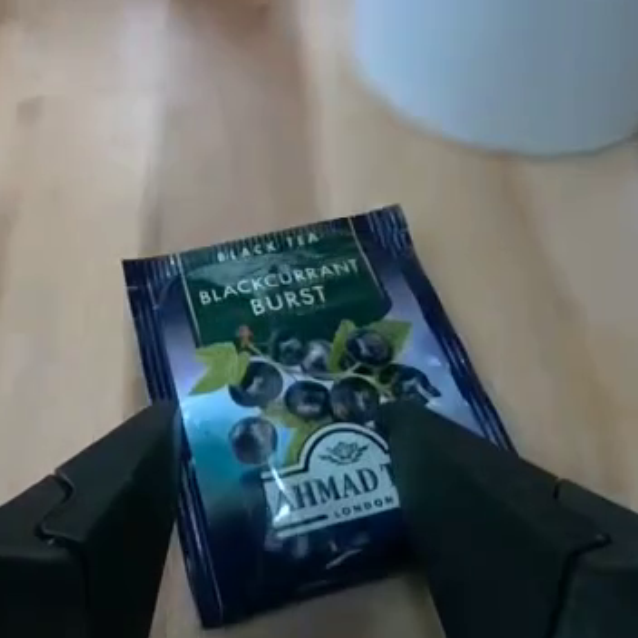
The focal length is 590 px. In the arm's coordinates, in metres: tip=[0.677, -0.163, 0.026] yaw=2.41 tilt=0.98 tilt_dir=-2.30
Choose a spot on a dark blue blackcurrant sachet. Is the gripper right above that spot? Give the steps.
Dark blue blackcurrant sachet: pixel (314, 392)
Spot straight below the gripper: (297, 433)
Error right in the picture ≈ 0.003 m
Error up in the picture ≈ 0.004 m
Picture right, in the arm's axes = (cos(yaw), sin(yaw)) = (cos(2.41), sin(2.41)) = (-0.744, 0.668)
Picture up, in the arm's axes = (-sin(yaw), cos(yaw)) = (-0.668, -0.744)
Move = error right * picture right + error up * picture up = 0.003 * (-0.744, 0.668) + 0.004 * (-0.668, -0.744) = (-0.005, -0.001) m
New position = tip + move = (0.677, -0.163) + (-0.005, -0.001) = (0.672, -0.164) m
Distance to move = sqrt((-0.005)^2 + (-0.001)^2) = 0.005 m
Lined up (within 0.02 m)? 0.005 < 0.02, so yes
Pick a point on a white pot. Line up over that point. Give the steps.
White pot: pixel (530, 66)
Spot straight below the gripper: (297, 433)
Error right in the picture ≈ 0.052 m
Error up in the picture ≈ 0.071 m
Picture right, in the arm's axes = (cos(yaw), sin(yaw)) = (cos(2.41), sin(2.41)) = (-0.744, 0.668)
Picture up, in the arm's axes = (-sin(yaw), cos(yaw)) = (-0.668, -0.744)
Move = error right * picture right + error up * picture up = 0.052 * (-0.744, 0.668) + 0.071 * (-0.668, -0.744) = (-0.086, -0.018) m
New position = tip + move = (0.677, -0.163) + (-0.086, -0.018) = (0.591, -0.181) m
Distance to move = sqrt((-0.086)^2 + (-0.018)^2) = 0.088 m
Lined up before the move (within 0.02 m)? 0.088 >= 0.02, so no
